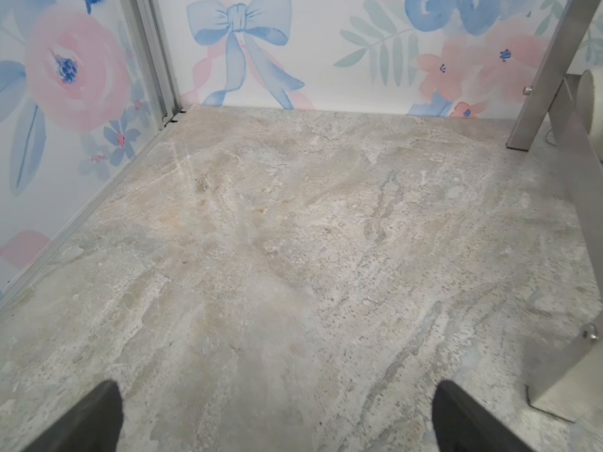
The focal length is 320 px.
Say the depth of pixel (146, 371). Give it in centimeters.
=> Roughly 18.9 cm.
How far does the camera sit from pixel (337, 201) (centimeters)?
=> Somewhere near 29.8 cm.
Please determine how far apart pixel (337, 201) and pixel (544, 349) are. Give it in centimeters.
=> 17.0 cm or so.
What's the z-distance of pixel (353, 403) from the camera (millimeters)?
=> Around 180 mm.
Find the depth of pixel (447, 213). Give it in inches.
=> Maybe 11.2 in.
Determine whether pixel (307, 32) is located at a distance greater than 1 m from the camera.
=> nope
